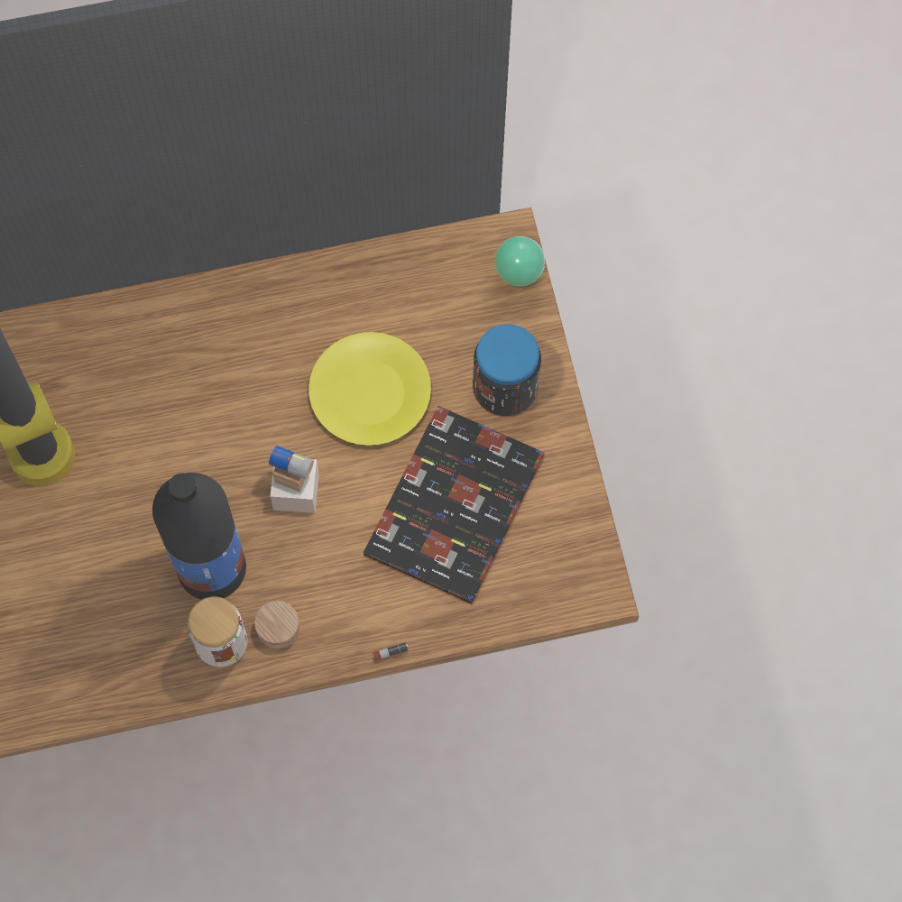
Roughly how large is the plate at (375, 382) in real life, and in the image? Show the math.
Physical size ≈ 15.7 cm
Endpoints: (328, 430), (411, 347)
Size in the image = √((411 - 328)² + (430 - 347)²) = 117 px
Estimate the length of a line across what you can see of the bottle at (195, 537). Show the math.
Physical size ≈ 8.5 cm
Endpoints: (165, 547), (235, 524)
Size in the image = √((235 - 165)² + (547 - 524)²) = 74 px
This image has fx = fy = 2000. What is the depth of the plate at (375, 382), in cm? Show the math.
Depth = focal length × physical size / size in the image = 2000 × 15.7 / 117 = 268.4 cm
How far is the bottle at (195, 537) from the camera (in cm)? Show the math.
Depth = focal length × physical size / size in the image = 2000 × 8.5 / 74 = 229.7 cm
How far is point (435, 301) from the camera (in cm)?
267.2
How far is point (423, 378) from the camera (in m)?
2.614
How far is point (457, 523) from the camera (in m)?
2.552
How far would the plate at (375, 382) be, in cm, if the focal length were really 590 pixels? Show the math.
Depth = focal length × physical size / size in the image = 590 × 15.7 / 117 = 79.2 cm
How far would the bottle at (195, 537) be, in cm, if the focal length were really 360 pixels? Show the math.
Depth = focal length × physical size / size in the image = 360 × 8.5 / 74 = 41.4 cm
